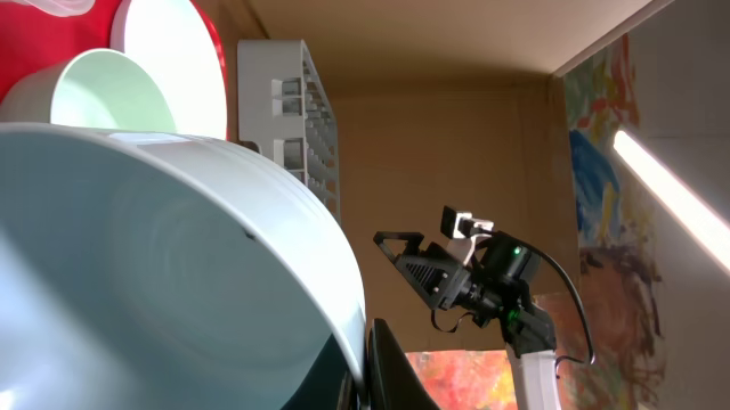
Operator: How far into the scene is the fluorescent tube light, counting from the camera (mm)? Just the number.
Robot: 658
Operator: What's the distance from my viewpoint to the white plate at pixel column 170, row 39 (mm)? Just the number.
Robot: 372
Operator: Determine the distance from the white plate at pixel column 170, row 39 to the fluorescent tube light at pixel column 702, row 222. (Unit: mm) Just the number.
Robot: 876
